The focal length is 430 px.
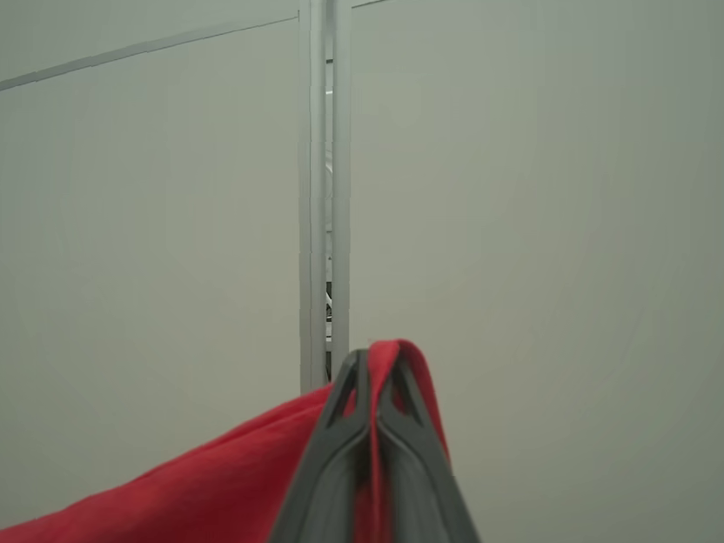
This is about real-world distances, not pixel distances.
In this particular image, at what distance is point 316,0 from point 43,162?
626 millimetres

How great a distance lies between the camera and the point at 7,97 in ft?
3.009

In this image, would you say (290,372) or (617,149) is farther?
(290,372)

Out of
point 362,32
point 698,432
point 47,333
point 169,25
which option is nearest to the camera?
point 698,432

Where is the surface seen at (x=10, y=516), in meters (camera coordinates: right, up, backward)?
(-0.767, -0.530, -0.871)

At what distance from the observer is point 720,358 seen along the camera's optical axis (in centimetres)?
44.0

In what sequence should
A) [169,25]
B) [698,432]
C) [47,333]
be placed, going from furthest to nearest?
[47,333]
[169,25]
[698,432]

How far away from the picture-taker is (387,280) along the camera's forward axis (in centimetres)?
59.8

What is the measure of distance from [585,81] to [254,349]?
564 mm

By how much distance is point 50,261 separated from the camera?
33.75 inches

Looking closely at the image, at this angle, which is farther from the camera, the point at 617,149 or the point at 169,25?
the point at 169,25

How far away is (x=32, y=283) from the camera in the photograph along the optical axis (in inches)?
34.57

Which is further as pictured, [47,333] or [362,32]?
[47,333]

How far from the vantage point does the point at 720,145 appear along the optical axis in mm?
448

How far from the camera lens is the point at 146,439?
742 millimetres

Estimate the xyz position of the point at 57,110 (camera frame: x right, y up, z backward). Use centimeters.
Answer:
(-58.4, 30.7, -86.2)

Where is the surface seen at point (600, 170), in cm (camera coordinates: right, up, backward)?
(27.0, 11.4, -49.3)

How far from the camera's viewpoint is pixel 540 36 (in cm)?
52.5

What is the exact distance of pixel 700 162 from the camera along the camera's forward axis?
45.4cm

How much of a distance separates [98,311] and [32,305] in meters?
0.197

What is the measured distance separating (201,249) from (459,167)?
16.88 inches

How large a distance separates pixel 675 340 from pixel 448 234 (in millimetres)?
285

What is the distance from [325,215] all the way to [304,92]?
0.181 meters
